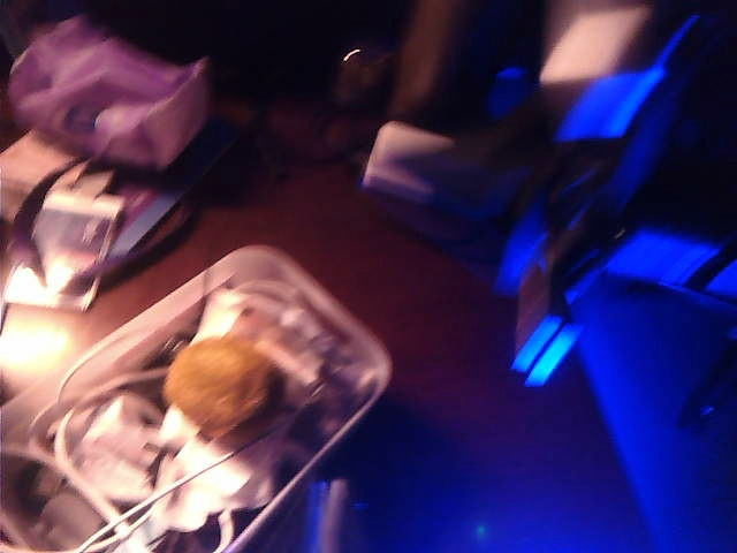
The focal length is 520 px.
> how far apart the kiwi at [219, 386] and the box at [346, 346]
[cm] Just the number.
8.3
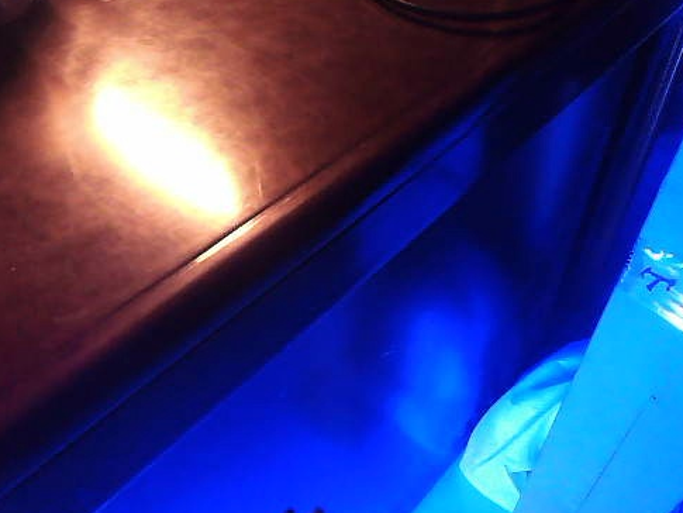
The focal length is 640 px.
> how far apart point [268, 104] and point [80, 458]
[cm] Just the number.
16.3
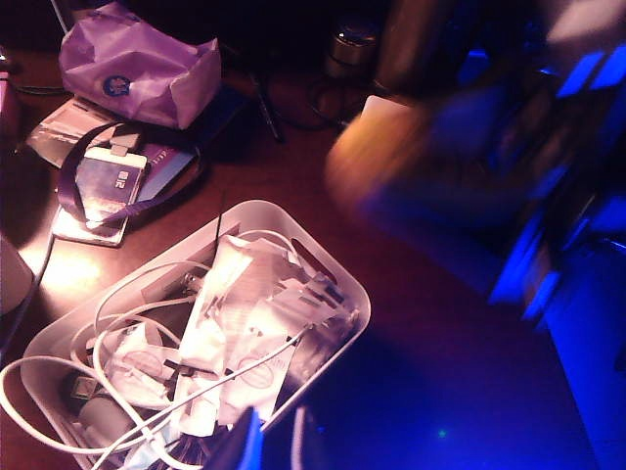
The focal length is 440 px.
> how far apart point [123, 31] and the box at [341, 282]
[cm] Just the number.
33.7
